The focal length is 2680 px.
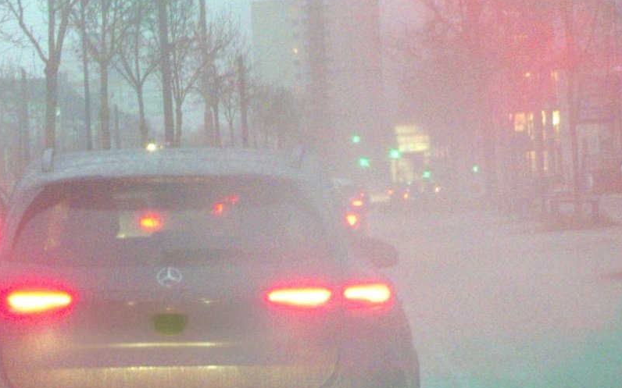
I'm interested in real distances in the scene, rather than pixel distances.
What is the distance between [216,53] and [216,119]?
23cm

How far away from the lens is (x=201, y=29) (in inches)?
370

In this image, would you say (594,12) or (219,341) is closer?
(219,341)

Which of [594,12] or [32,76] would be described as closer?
[32,76]

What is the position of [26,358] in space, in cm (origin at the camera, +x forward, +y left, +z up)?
(934, 99, -57)

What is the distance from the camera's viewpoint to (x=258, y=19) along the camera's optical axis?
9406mm

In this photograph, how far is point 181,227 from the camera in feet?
30.6

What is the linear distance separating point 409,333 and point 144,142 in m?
1.14

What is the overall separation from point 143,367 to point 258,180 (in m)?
0.76

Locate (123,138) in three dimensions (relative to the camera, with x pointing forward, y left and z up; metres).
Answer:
(9.33, 0.66, 0.19)

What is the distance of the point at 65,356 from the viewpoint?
30.6 ft

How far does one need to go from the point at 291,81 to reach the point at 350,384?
3.53 feet

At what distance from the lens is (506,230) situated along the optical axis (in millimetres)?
9401

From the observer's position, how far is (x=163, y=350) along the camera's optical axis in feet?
30.7

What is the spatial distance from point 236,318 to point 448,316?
29.3 inches

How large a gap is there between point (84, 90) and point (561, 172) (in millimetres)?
1688

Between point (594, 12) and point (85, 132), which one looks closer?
point (85, 132)

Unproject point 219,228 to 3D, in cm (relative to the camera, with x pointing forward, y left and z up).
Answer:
(937, 32, -12)

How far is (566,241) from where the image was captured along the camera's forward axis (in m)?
9.42

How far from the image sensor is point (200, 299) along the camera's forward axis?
30.7 feet

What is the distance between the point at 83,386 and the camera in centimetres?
934
